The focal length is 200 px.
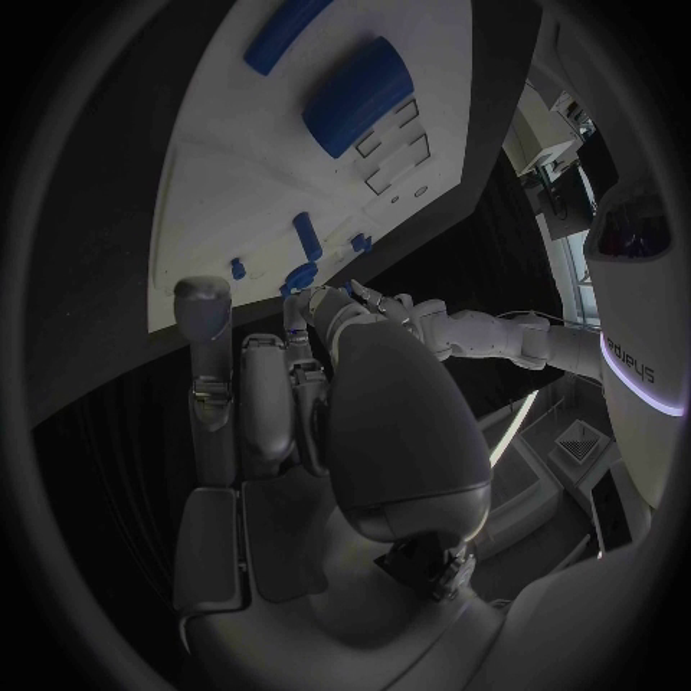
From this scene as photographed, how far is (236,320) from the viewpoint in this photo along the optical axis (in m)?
0.359

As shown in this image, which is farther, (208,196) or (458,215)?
(458,215)

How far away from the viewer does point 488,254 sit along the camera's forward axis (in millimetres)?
1032

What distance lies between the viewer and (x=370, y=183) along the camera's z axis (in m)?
0.159

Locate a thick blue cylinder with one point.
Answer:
(356, 97)

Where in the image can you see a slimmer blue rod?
(287, 32)

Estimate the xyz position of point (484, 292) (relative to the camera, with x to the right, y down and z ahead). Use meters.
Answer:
(0.959, -0.277, 1.064)

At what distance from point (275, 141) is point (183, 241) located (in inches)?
3.33

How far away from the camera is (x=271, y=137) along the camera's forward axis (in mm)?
89

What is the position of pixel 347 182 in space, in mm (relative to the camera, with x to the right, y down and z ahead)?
(8, -133, 172)

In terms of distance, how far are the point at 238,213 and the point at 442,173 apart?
281mm

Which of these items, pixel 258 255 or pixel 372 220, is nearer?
pixel 258 255

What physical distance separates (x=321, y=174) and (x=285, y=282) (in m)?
0.200

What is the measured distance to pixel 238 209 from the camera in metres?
0.116

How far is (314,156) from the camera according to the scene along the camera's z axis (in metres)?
0.123

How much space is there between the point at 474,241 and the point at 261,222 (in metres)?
1.369

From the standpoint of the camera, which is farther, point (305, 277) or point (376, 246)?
point (376, 246)

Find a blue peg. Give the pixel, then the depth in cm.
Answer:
(307, 235), 16.6 cm

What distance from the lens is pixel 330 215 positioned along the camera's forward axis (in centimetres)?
21.2

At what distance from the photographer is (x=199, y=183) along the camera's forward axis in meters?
0.080
